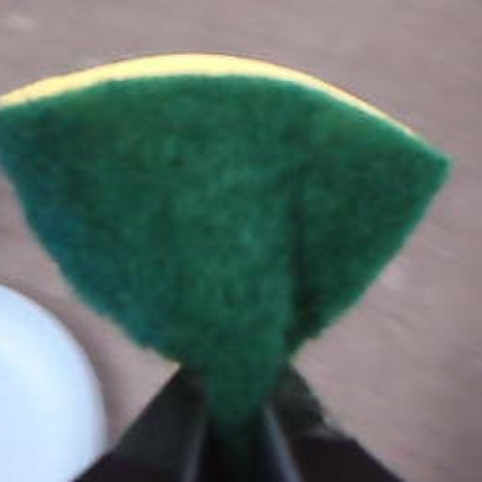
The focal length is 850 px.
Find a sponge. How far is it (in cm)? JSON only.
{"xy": [215, 196], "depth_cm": 11.2}
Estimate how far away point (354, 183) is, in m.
0.120
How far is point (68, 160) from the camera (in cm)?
11.3
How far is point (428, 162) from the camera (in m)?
0.125
